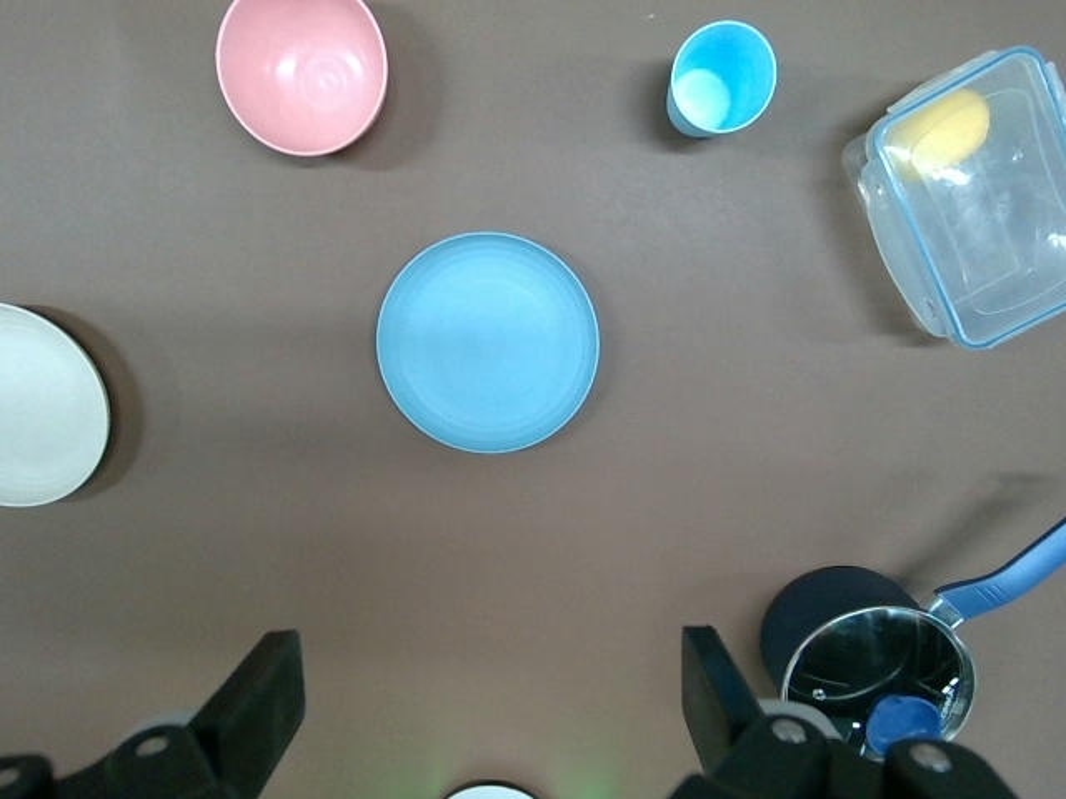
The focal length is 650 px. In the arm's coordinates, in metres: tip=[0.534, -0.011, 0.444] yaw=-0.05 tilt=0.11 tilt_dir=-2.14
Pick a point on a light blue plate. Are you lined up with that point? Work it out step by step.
Light blue plate: pixel (487, 342)
Where the gripper would land: (546, 365)
Error right in the image ~ -0.055 m
Error up in the image ~ 0.022 m
Image right, in the arm's axes = (cos(yaw), sin(yaw)) = (cos(-0.05), sin(-0.05)) = (0.999, -0.050)
Image up, in the arm's axes = (-sin(yaw), cos(yaw)) = (0.050, 0.999)
Move = error right * image right + error up * image up = -0.055 * (0.999, -0.050) + 0.022 * (0.050, 0.999) = (-0.054, 0.025) m
Target = tip + move = (0.534, -0.011) + (-0.054, 0.025) = (0.480, 0.014) m
Distance to move = sqrt((-0.054)**2 + 0.025**2) = 0.060 m
Lined up (within 0.02 m)? 0.060 >= 0.02, so no
